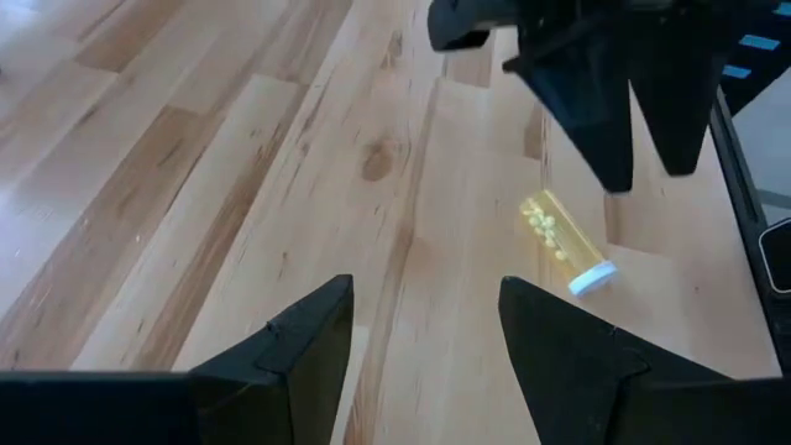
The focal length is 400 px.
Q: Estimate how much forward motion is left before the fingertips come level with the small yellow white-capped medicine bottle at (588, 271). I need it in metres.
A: 0.102 m
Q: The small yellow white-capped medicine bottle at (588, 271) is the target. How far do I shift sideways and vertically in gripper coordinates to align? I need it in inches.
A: right: 3.7 in, down: 1.7 in
